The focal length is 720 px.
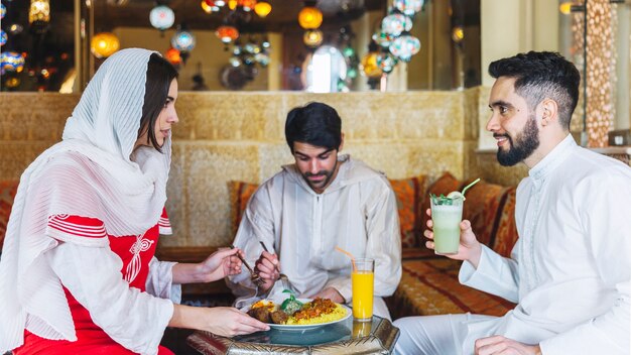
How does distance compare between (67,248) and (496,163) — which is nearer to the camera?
(67,248)

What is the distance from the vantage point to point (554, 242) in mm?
2137

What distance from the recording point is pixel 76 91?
241 inches

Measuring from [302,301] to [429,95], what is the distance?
371cm

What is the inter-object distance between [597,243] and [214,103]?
431 cm

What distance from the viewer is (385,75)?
729cm

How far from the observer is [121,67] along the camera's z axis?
216 cm

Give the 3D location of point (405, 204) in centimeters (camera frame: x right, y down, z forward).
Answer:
(70, 21, 555)

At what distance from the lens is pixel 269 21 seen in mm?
7520

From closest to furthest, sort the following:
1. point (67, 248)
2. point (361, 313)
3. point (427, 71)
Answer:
point (67, 248)
point (361, 313)
point (427, 71)

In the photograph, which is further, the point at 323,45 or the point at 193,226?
the point at 323,45

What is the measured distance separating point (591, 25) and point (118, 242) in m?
3.16

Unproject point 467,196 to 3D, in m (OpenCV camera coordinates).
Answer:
(1.04, 0.13, 4.95)

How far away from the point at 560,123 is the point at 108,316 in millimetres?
1466

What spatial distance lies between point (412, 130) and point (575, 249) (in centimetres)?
392

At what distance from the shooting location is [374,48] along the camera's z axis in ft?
23.7

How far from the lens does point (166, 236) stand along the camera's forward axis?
5770 millimetres

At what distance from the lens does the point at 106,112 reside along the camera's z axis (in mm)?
2109

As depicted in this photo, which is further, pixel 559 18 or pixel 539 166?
pixel 559 18

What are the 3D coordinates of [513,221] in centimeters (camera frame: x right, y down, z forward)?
(106, 24, 385)

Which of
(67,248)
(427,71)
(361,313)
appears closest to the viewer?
(67,248)

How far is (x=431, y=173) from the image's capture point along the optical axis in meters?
5.92

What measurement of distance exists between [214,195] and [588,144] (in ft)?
9.71
